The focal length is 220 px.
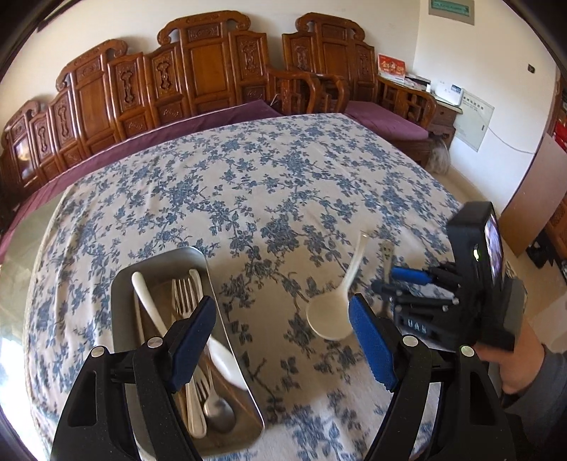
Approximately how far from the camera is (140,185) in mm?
395

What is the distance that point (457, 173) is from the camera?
1.32 metres

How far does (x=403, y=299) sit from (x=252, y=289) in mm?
169

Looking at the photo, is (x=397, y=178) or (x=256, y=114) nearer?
(x=397, y=178)

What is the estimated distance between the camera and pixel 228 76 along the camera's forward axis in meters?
0.94

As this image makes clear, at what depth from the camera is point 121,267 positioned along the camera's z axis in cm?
26.5

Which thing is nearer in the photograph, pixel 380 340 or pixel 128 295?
pixel 380 340

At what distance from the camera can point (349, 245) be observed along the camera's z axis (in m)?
0.30

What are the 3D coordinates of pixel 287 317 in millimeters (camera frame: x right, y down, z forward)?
(5, 85, 233)

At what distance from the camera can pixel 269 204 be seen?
1.149ft

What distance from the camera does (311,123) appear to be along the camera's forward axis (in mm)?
591

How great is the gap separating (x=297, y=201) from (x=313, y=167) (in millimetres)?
115

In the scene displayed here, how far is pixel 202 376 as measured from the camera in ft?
0.60

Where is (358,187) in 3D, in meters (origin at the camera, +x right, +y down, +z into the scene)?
(0.143, -0.103, 0.387)

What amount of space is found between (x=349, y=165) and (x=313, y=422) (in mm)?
456

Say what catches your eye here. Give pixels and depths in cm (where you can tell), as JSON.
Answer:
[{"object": "small wooden side table", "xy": [447, 113], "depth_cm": 103.7}, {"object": "dull silver-grey metal tray", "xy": [170, 262], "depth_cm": 22.9}, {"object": "carved wooden bench", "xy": [198, 77], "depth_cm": 87.9}, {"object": "white spoon", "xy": [219, 358], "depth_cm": 17.9}, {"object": "cream wall", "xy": [478, 53]}]

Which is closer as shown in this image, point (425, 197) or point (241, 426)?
point (241, 426)

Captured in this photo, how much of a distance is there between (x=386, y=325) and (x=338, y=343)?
0.487 feet
